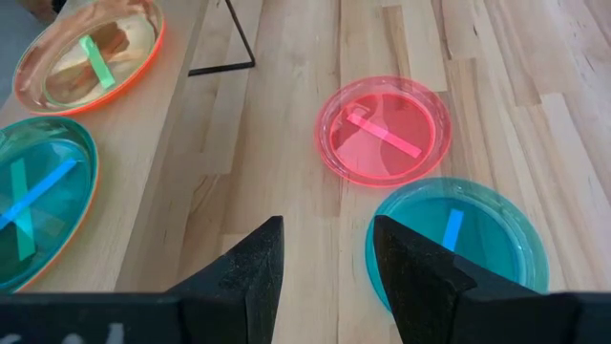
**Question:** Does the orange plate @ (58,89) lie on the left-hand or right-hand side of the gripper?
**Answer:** Left, I think.

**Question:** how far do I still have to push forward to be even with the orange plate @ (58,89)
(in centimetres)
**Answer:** 21.0 centimetres.

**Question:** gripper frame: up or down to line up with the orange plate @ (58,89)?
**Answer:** Move up.

